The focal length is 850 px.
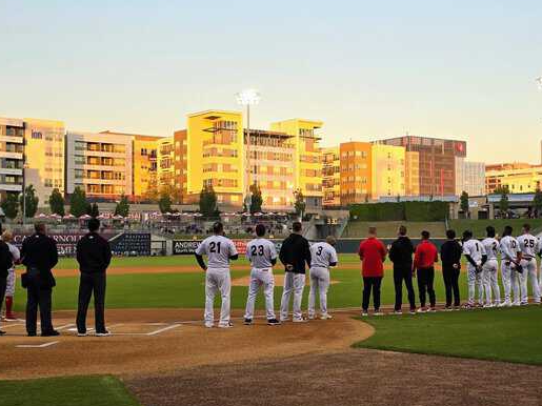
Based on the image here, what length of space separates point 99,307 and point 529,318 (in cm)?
938

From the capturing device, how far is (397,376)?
1157 centimetres

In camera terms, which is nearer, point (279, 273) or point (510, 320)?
point (510, 320)

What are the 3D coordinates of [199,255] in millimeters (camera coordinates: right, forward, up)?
(-1443, 17665, -1054)

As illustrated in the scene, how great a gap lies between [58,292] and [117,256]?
32071 mm

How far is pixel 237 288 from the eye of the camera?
3203cm

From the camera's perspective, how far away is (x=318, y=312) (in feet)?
65.5

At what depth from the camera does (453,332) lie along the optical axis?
16.3m

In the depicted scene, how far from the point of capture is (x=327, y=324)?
18.3 m

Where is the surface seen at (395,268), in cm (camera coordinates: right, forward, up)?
(316, 2148, -166)

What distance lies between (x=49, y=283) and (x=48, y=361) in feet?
10.8

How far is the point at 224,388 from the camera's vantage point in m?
10.9

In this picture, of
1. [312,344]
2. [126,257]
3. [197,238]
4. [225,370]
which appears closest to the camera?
[225,370]

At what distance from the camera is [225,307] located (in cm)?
1744

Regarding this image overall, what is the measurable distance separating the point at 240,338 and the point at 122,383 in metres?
4.85

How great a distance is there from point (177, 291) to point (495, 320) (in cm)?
1425

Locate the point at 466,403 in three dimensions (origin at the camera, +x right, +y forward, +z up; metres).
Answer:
(2.23, 9.69, -2.28)

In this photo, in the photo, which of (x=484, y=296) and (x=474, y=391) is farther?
(x=484, y=296)

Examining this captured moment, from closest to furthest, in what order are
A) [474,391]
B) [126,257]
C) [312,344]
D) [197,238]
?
[474,391]
[312,344]
[126,257]
[197,238]

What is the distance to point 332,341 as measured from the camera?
15.4 m

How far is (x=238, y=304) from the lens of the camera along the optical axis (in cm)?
2522

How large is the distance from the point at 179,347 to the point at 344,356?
3018 mm

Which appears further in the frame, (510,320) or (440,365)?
(510,320)
